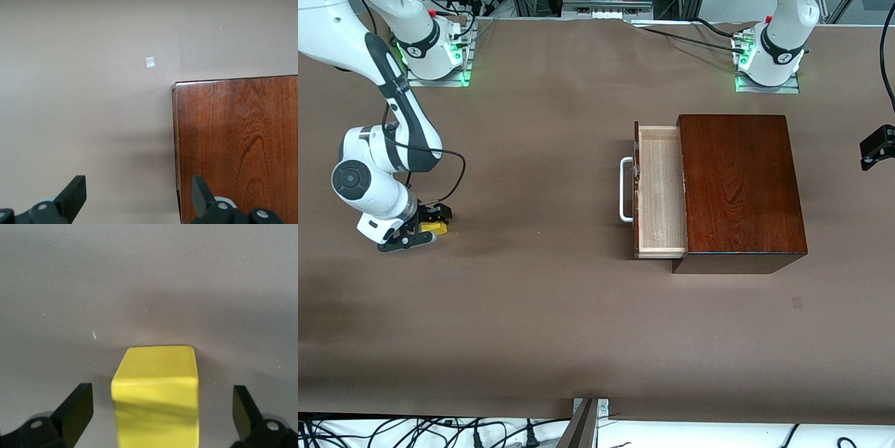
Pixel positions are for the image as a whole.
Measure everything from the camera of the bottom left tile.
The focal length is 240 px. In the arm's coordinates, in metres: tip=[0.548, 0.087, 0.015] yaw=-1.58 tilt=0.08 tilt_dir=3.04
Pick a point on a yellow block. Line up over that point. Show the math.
Yellow block: at (156, 402)
Spot straight below the gripper: (165, 391)
Gap right in the image: about -0.002 m
Gap up in the image: about 0.012 m, ignoring height (the point only appears below the landing spot because of the viewpoint)
Image right, in the arm's axes = (cos(yaw), sin(yaw)) = (cos(-1.58), sin(-1.58)) = (-0.009, -1.000)
Image up, in the arm's axes = (-sin(yaw), cos(yaw)) = (1.000, -0.009)
Move = gap right * image right + gap up * image up = -0.002 * (-0.009, -1.000) + 0.012 * (1.000, -0.009) = (0.012, 0.002) m
Target = tip + move = (0.548, 0.087) + (0.012, 0.002) = (0.560, 0.089) m
Distance to move = sqrt(0.012^2 + 0.002^2) = 0.012 m
Already lined up (within 0.02 m)? 0.012 < 0.02, so yes
